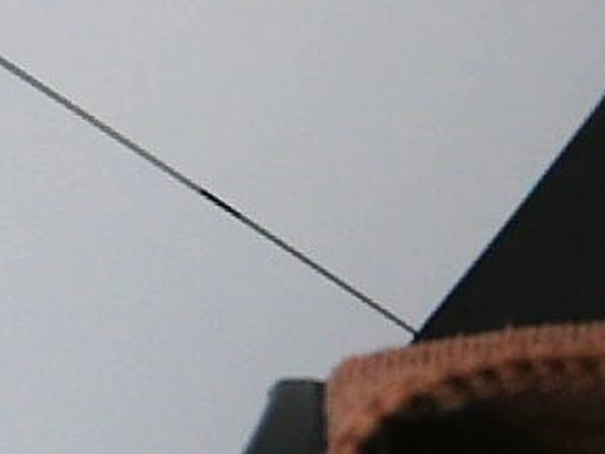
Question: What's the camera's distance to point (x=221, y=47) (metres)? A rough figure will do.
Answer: 0.89 metres

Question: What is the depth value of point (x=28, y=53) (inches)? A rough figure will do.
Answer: 33 inches

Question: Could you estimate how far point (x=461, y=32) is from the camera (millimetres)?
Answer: 949 millimetres

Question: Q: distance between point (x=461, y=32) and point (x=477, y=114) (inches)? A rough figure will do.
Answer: 3 inches

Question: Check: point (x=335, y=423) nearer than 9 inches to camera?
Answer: Yes

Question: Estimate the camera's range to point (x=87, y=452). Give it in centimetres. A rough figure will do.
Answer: 98 centimetres

